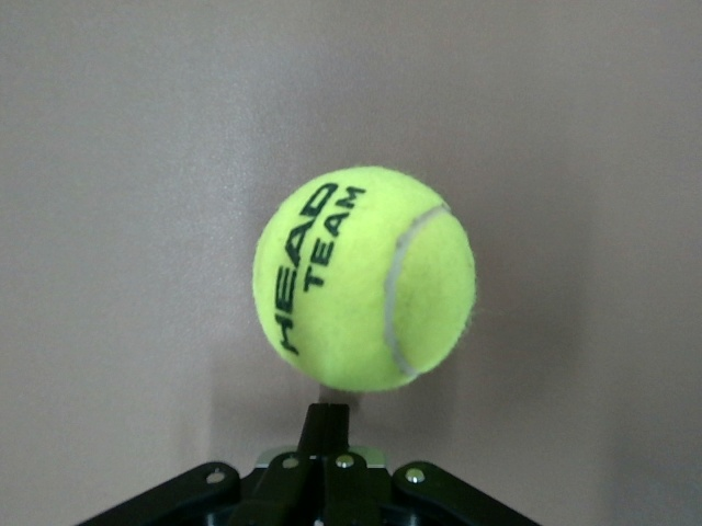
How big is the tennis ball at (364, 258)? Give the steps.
Actual size ≈ 6.2 cm
Opposite edges: (364, 167), (364, 390)
Apparent size = 390 - 167 = 223 px
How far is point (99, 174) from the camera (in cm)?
15.0
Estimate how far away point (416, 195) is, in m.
0.113
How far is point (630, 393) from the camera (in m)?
0.165
